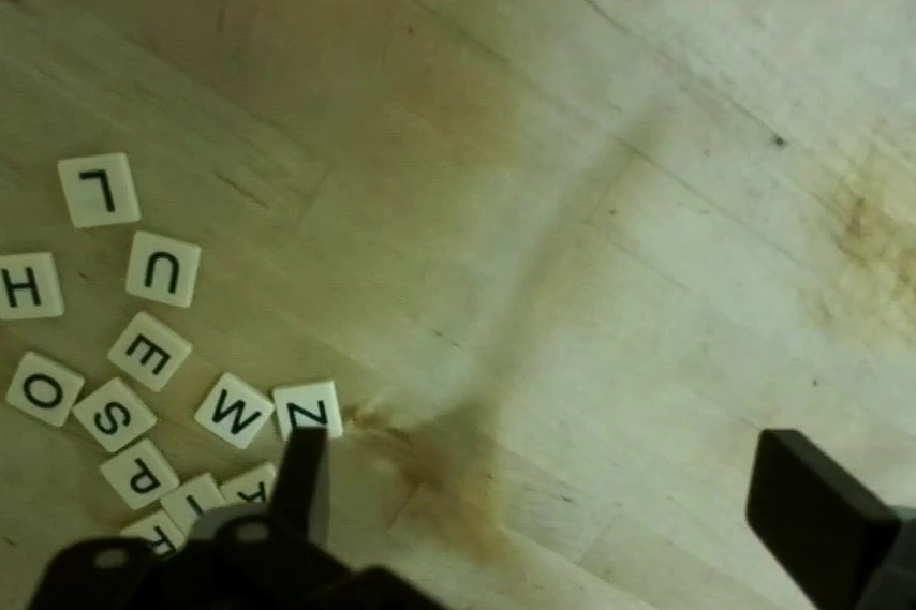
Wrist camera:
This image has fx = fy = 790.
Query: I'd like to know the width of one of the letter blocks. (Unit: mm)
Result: 19
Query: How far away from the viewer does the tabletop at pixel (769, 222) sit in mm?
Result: 222
